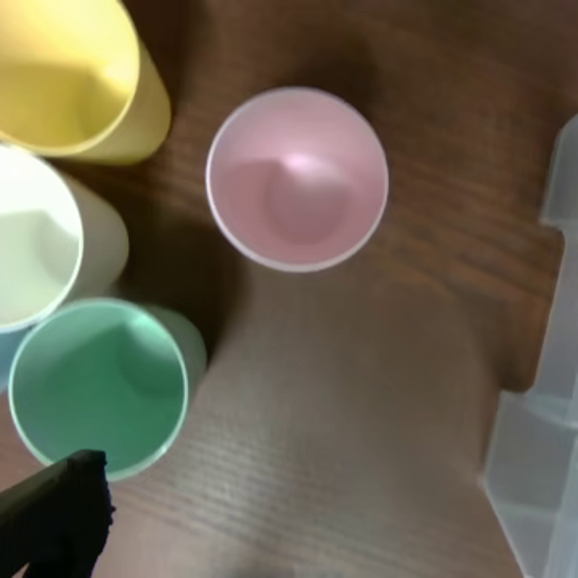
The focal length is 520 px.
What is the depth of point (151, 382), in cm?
30.3
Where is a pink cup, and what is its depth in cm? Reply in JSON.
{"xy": [299, 182], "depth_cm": 30.2}
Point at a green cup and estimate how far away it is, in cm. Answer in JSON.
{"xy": [113, 358], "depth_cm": 29.4}
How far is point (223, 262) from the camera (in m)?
0.31
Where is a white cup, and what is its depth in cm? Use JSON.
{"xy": [13, 243], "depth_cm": 28.1}
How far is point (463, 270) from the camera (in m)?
0.31
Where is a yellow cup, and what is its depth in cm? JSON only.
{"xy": [60, 81], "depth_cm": 26.9}
